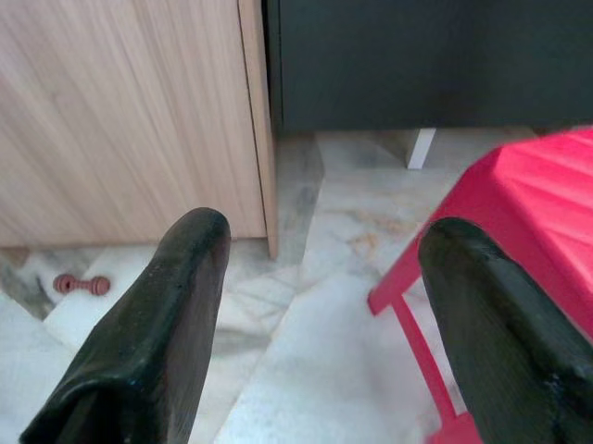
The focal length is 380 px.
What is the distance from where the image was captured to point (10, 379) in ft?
2.29

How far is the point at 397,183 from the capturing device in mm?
973

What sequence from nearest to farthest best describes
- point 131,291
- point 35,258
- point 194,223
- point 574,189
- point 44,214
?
point 131,291, point 194,223, point 574,189, point 44,214, point 35,258

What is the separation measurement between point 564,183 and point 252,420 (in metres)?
0.60

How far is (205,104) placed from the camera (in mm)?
500

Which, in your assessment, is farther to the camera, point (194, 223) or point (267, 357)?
point (267, 357)

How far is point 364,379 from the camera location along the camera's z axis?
697 mm

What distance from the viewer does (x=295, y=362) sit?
717mm

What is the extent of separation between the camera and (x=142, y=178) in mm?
612

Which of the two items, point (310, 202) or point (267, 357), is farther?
point (310, 202)

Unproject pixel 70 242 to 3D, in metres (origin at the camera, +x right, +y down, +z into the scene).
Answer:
(-0.464, 0.057, 0.750)

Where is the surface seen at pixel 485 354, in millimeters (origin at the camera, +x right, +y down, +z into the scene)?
(36, 27, 72)

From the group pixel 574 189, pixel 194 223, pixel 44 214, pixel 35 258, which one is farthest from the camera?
pixel 35 258

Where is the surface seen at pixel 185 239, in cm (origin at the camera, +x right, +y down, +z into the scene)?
(-2.6, 0.5, 8.4)

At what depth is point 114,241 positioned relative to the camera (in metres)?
0.76

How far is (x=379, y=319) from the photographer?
76.3cm

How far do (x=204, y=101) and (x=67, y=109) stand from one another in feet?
0.61

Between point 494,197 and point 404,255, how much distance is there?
242 mm

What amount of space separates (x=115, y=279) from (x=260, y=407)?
0.42m

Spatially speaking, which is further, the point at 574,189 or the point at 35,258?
the point at 35,258

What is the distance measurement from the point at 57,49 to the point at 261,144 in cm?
27.4

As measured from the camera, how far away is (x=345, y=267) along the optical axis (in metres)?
0.83

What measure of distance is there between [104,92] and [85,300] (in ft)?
1.68
